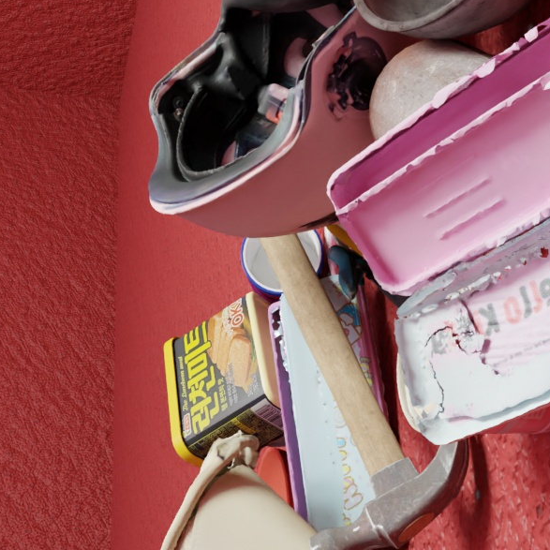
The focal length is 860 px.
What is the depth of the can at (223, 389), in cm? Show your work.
Edges: (247, 293), (267, 445)
True size ≈ 13.8 cm
Apparent size = √((267 - 247)² + (445 - 293)²) = 153 px
Depth = focal length × true size / apparent size = 860 × 13.8 / 153 = 77.6 cm
